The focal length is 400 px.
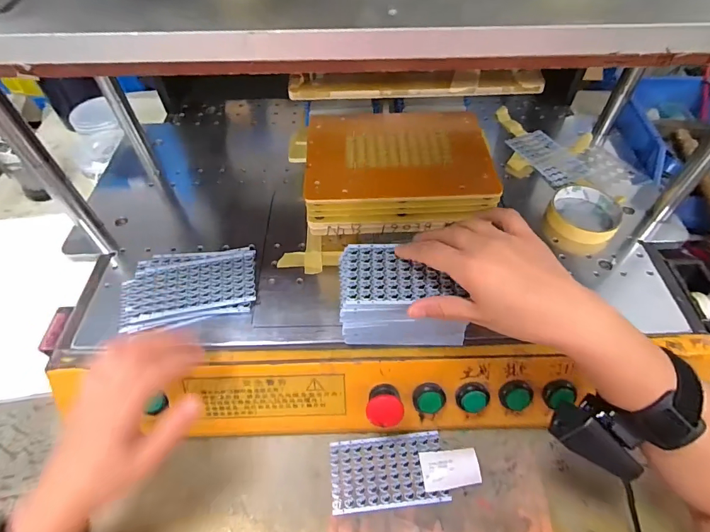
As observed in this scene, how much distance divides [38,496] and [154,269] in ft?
0.729

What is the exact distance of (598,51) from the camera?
237 millimetres

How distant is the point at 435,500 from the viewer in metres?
0.382

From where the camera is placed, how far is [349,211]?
413 mm

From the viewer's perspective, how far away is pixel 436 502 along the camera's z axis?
0.381 meters

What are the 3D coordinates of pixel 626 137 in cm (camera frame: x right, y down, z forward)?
(40.2, -19.0, 58.4)

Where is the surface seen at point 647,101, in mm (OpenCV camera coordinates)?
(491, -275, 661)

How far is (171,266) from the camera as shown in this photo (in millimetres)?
446

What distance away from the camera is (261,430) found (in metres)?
0.414

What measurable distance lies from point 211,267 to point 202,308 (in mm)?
52

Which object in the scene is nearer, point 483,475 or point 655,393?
point 655,393

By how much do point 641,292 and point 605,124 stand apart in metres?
0.254

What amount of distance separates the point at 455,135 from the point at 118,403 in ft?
1.342

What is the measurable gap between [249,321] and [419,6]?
306 millimetres

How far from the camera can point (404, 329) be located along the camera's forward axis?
387mm

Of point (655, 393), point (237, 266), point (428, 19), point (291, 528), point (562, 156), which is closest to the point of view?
point (428, 19)

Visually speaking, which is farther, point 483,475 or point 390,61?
point 483,475

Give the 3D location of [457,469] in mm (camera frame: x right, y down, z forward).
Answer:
(101, 201, 392)

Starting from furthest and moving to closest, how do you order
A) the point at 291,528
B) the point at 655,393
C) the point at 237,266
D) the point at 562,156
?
the point at 562,156 > the point at 237,266 > the point at 291,528 > the point at 655,393

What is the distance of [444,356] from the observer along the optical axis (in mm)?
388

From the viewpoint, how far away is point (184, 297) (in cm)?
41.9

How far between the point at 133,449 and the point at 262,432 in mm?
144

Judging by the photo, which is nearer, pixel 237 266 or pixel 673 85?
pixel 237 266
